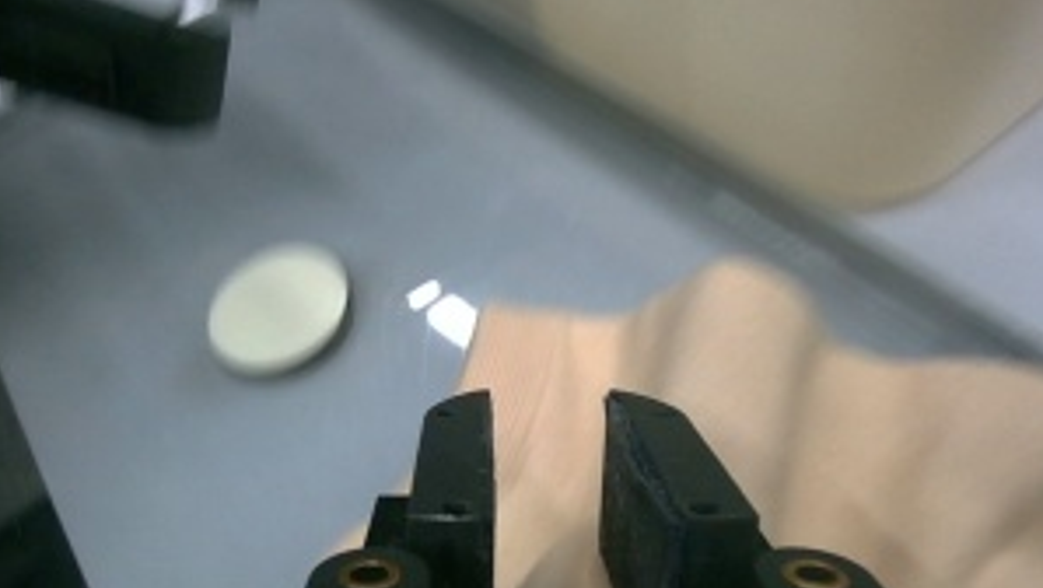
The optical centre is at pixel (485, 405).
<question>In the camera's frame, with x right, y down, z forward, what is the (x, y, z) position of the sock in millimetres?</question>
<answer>(55, 8, 109)</answer>
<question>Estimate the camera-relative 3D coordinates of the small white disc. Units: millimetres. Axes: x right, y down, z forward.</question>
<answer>(-49, -23, 179)</answer>
